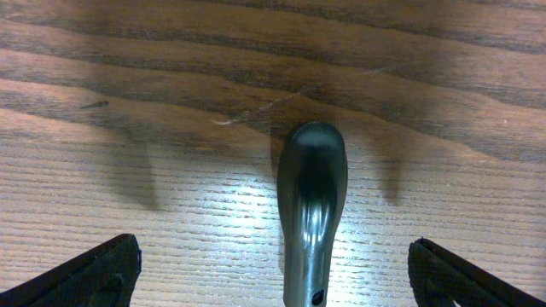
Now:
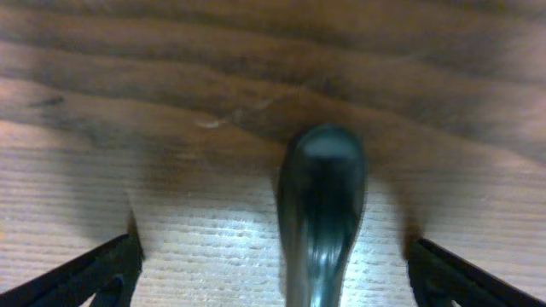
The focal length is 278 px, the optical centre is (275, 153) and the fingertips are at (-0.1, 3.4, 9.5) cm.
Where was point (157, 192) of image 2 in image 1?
[178, 179]
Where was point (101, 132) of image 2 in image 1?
[135, 129]
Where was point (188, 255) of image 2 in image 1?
[202, 234]
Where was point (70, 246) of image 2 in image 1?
[103, 226]
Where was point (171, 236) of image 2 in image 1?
[188, 217]
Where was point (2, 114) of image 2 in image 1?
[59, 115]
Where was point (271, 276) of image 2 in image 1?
[273, 254]
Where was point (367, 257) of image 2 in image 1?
[353, 236]
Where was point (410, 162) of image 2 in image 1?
[384, 153]
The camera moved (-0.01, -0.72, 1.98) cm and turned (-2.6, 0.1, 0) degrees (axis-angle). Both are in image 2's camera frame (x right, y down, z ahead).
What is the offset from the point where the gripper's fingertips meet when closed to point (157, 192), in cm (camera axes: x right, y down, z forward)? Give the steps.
Same point in image 1: (178, 179)
Lens distortion: small
Without the rotation = (178, 179) rotated by (2.6, -0.1, 0) degrees = (178, 166)
Shift in y = 166 - 192 = -26 px
Pixels from centre = 166 - 153 = 13 px
Depth = (focal length · move down - pixels from centre · move ahead) / shift = (278 · (-0.72) - 13 · 1.98) / (-26) = (-200.16 - 25.74) / (-26) = -225.9 / (-26) = 8.7 cm
Right of the camera = (x - centre x) · depth / focal length = (157 - 275) · 8.7 / 278 = -3.7 cm
Down from the camera = (y - centre y) · depth / focal length = (192 - 153) · 8.7 / 278 = 1.2 cm
Offset = (right, down, depth) - fingertips = (-3.7, 1.2, 8.7) - (-0.1, 3.4, 9.5) = (-3.6, -2.2, -0.8) cm
Between the fingers? no
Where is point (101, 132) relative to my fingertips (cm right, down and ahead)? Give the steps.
Same point in image 1: (135, 129)
Lens distortion: small
Without the rotation = (135, 129) rotated by (2.6, -0.1, 0) degrees = (134, 116)
Shift in x = 134 - 101 = 33 px
Pixels from centre = 134 - 275 = -141 px
Depth = (focal length · move right - pixels from centre · move ahead) / shift = (278 · (-0.01) - (-141) · 1.98) / 33 = (-2.78 - (-279.18)) / 33 = 276.4 / 33 = 8.4 cm
Right of the camera = (x - centre x) · depth / focal length = (101 - 275) · 8.4 / 278 = -5.3 cm
Down from the camera = (y - centre y) · depth / focal length = (132 - 153) · 8.4 / 278 = -0.6 cm
Offset = (right, down, depth) - fingertips = (-5.3, -0.6, 8.4) - (-0.1, 3.4, 9.5) = (-5.2, -4.0, -1.1) cm
Between the fingers? no
